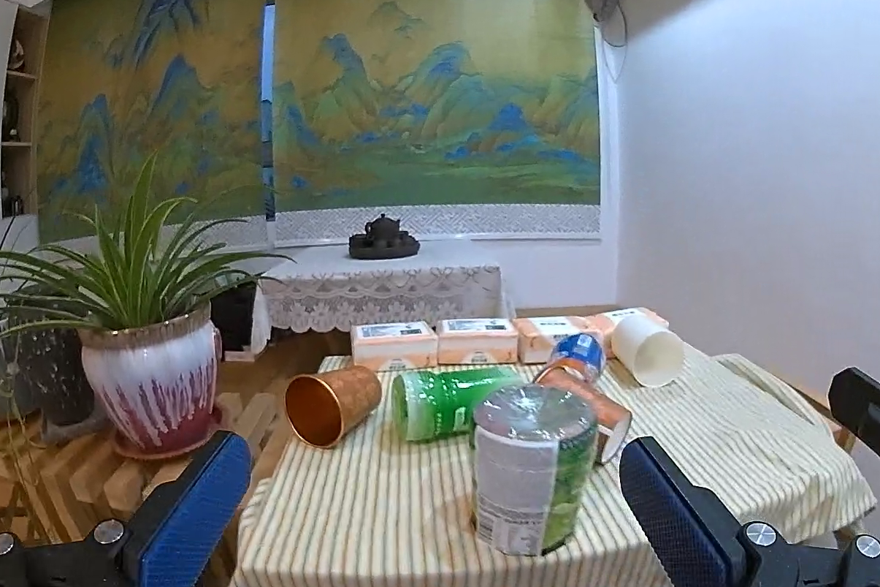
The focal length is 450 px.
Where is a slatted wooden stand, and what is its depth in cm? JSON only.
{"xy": [68, 474], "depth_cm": 34.9}
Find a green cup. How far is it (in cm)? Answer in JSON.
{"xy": [445, 400], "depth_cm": 40.8}
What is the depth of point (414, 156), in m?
1.877
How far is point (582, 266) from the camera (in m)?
2.047
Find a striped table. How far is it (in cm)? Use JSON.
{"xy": [376, 527], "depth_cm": 30.4}
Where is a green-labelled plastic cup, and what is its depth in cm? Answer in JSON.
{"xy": [532, 474], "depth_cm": 25.3}
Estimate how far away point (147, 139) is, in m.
1.732
